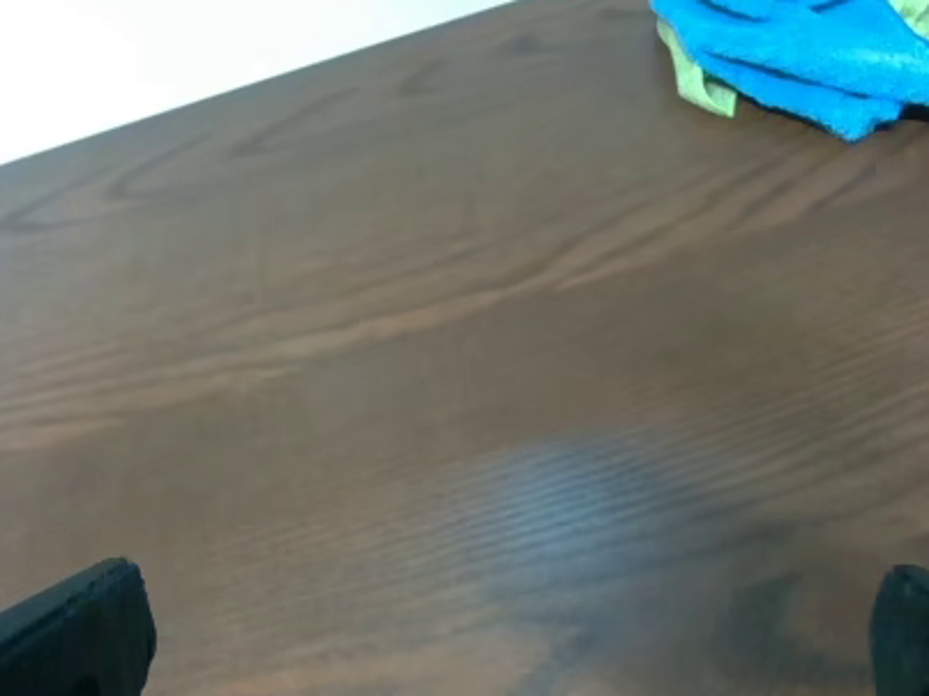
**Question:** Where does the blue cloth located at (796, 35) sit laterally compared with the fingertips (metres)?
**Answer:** Right: 0.167 metres.

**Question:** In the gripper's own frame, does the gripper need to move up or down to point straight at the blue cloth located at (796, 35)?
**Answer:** Up.

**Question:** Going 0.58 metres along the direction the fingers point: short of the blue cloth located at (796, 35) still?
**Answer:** No.

